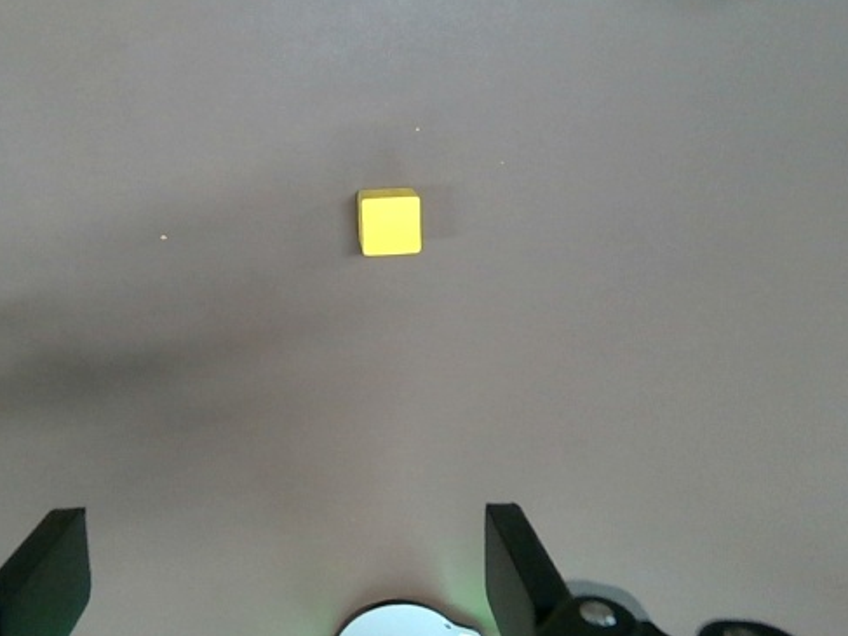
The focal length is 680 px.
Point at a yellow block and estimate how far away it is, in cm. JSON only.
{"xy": [387, 209], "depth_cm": 56.3}
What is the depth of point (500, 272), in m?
0.632
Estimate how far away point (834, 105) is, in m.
0.595
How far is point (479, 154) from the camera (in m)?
0.601
